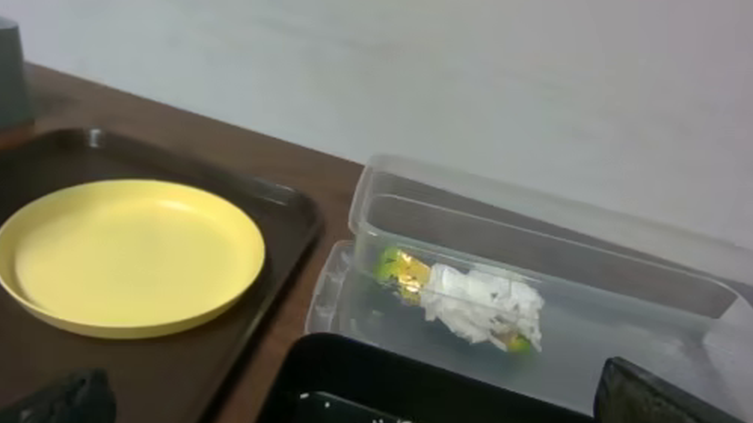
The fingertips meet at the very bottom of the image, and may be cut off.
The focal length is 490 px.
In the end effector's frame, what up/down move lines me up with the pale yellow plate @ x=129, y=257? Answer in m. down by 0.105 m
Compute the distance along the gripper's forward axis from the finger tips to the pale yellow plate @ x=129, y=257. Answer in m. about 0.255 m
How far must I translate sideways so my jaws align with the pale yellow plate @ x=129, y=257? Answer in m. left by 0.165 m
